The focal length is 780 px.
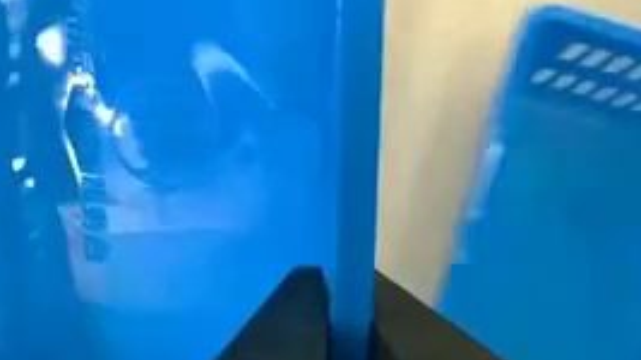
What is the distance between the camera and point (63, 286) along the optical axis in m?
0.193

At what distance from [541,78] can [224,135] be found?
0.136 meters

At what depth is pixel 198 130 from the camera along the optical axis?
0.578 feet

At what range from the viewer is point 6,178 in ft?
0.617

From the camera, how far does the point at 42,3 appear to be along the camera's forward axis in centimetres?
17.5

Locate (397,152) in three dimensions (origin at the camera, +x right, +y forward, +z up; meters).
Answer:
(0.027, 0.281, 0.010)

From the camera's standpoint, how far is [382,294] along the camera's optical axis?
0.314 ft

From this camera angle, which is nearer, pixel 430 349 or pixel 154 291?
pixel 430 349

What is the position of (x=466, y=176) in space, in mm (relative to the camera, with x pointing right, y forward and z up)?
(52, 283, 1)

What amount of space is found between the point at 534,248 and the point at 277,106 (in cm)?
14.8

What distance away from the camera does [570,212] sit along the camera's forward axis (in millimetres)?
284

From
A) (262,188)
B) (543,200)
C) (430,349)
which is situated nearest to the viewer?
(430,349)

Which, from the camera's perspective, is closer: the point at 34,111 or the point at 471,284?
the point at 34,111

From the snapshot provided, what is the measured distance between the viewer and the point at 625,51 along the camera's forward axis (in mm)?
228

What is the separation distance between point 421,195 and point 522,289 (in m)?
0.049

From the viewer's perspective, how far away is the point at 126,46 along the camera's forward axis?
0.572 feet

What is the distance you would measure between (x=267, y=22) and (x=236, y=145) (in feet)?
0.093

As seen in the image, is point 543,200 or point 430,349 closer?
point 430,349

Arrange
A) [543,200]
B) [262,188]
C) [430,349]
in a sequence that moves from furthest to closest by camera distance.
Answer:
[543,200] → [262,188] → [430,349]

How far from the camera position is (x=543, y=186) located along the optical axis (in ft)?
0.929

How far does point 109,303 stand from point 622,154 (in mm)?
189

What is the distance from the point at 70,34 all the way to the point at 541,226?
0.594ft

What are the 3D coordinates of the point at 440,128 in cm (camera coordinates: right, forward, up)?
(4.2, 28.1, 1.9)
